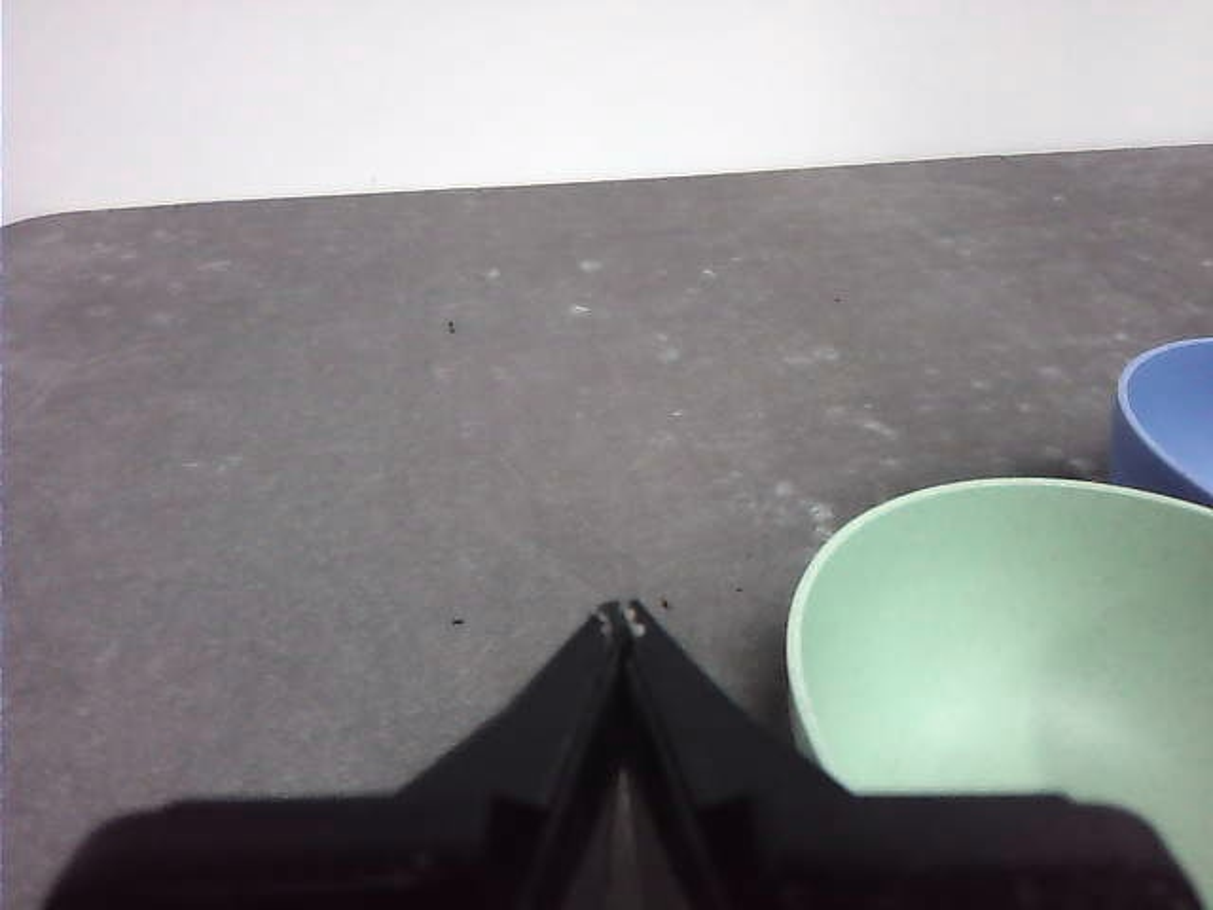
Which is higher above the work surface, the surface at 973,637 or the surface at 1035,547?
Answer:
surface at 1035,547
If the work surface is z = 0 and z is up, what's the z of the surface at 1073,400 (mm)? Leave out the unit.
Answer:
0
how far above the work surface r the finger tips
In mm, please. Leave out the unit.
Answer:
122
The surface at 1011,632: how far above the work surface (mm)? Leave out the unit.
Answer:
35
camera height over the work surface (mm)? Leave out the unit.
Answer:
217
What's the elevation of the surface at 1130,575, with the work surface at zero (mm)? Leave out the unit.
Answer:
56
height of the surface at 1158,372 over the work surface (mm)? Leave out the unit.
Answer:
70
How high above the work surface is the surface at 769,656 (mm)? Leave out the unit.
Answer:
0
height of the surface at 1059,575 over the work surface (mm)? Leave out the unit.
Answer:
52
